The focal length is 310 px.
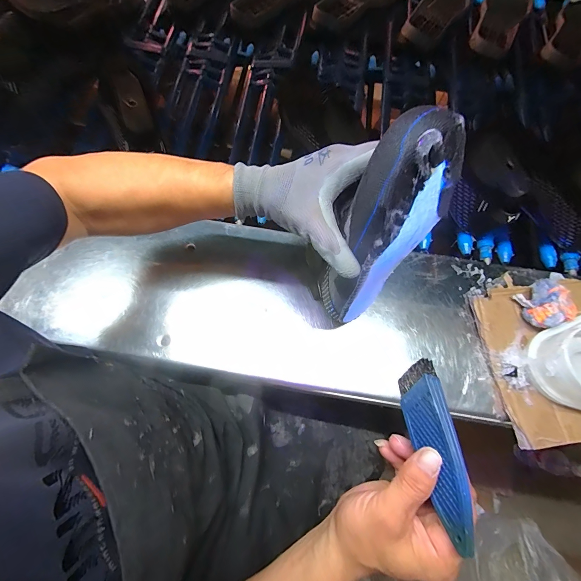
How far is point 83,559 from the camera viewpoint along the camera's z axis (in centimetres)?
18.4

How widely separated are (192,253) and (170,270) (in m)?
0.041

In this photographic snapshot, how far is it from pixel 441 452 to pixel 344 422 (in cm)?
32.7

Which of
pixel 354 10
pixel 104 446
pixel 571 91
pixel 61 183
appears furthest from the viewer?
pixel 354 10

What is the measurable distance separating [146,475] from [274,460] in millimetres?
284

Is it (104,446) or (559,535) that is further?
(559,535)

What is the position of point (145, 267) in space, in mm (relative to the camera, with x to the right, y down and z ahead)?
(-219, -35, 462)

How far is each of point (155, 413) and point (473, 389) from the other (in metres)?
0.392

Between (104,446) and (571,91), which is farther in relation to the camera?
(571,91)

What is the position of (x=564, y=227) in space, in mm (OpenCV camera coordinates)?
(439, -102, 490)

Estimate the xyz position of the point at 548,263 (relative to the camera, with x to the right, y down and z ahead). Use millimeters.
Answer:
(438, -45, 518)

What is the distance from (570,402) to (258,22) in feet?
2.952

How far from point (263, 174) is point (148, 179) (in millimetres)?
112

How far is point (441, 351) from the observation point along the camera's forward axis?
419mm

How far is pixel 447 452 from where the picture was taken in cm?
23.1

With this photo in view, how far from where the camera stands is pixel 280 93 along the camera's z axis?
63.0 cm

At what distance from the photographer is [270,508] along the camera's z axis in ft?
1.423

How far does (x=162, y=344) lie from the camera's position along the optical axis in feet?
1.366

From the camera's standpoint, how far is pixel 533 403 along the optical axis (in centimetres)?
38.9

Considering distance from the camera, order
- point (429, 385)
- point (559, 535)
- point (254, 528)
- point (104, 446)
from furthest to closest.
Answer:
1. point (559, 535)
2. point (254, 528)
3. point (429, 385)
4. point (104, 446)

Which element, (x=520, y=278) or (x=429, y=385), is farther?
(x=520, y=278)

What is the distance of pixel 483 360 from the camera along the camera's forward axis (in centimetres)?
41.6

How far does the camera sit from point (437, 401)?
25.1 cm
